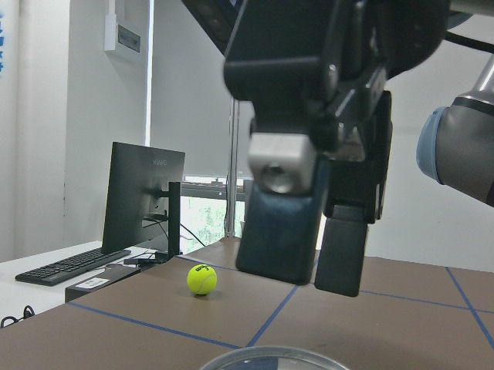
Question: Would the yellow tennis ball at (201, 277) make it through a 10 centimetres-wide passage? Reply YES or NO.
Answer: YES

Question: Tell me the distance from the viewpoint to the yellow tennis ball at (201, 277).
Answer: I'd say 800 millimetres.

